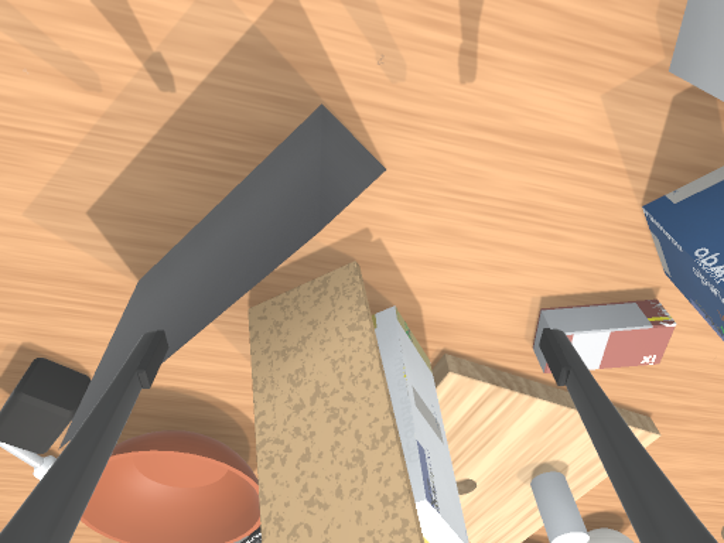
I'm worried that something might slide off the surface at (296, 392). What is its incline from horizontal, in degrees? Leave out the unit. 73
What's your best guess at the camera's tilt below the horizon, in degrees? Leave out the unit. 53
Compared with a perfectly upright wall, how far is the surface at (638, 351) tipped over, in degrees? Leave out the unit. 90
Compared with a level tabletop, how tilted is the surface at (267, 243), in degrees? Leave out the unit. 90
